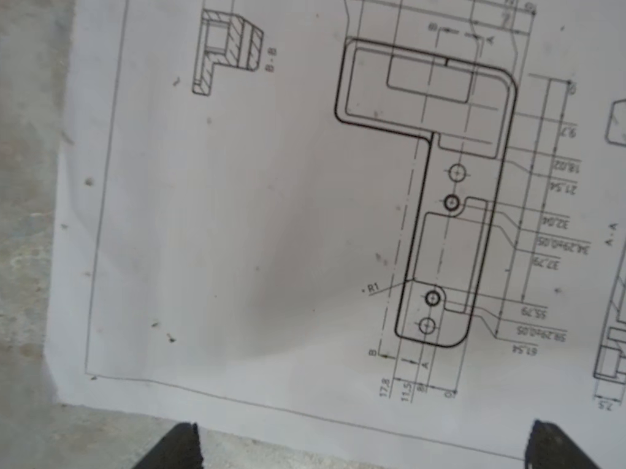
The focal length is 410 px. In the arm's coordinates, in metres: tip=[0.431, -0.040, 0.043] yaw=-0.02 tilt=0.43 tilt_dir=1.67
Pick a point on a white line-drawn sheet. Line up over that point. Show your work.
White line-drawn sheet: pixel (471, 182)
Spot straight below the gripper: (363, 387)
Gap right in the picture ≈ 0.030 m
Gap up in the picture ≈ 0.056 m
Picture right, in the arm's axes = (cos(yaw), sin(yaw)) = (cos(-0.02), sin(-0.02)) = (1.000, -0.020)
Picture up, in the arm's axes = (-sin(yaw), cos(yaw)) = (0.020, 1.000)
Move = gap right × picture right + gap up × picture up = 0.030 × (1.000, -0.020) + 0.056 × (0.020, 1.000) = (0.031, 0.055) m
Target = tip + move = (0.431, -0.040) + (0.031, 0.055) = (0.462, 0.015) m
Length of the move = √(0.031² + 0.055²) = 0.063 m
Already lined up (within 0.02 m)? 0.063 ≥ 0.02, so no
